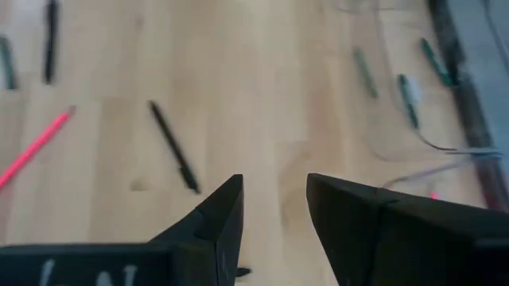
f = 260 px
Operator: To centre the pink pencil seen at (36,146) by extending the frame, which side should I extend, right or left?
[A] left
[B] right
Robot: [A]
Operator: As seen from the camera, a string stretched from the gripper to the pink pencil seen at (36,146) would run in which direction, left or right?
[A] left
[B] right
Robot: [A]
